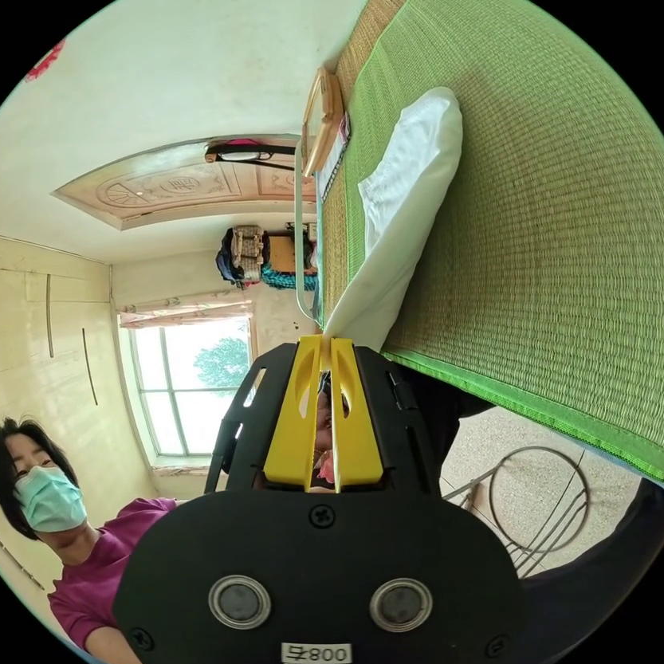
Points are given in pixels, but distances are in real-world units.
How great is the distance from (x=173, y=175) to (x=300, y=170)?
0.953 metres

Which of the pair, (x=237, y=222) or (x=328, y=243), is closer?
(x=328, y=243)

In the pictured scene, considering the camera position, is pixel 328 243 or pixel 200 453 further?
pixel 200 453

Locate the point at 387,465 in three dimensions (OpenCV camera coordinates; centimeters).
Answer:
(1.7, 4.0, 6.0)

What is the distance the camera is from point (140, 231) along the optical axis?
158.3 cm

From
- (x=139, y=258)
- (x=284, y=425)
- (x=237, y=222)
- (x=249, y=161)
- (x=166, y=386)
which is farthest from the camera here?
(x=166, y=386)

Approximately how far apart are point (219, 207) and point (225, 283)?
1.163 metres

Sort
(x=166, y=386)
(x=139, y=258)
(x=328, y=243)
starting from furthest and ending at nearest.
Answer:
(x=166, y=386)
(x=139, y=258)
(x=328, y=243)

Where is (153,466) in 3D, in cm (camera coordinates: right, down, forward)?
(-311.7, 231.4, 267.8)

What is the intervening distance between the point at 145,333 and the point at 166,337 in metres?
0.396

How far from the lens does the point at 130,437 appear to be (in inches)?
96.93

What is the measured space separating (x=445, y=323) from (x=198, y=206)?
2.148m

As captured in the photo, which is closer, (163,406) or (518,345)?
(518,345)

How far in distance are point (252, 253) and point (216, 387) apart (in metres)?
2.123

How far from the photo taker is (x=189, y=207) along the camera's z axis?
1.553m

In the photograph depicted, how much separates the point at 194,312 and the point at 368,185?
9.411ft

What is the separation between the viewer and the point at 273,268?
2.163 metres

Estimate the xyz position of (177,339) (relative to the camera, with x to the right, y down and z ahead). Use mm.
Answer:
(-2232, 77, 2771)

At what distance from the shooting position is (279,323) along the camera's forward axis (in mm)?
2845

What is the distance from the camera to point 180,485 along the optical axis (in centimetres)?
272.2

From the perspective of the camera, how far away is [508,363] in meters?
0.164

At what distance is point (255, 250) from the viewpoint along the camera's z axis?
197.9 cm

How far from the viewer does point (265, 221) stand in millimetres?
1951
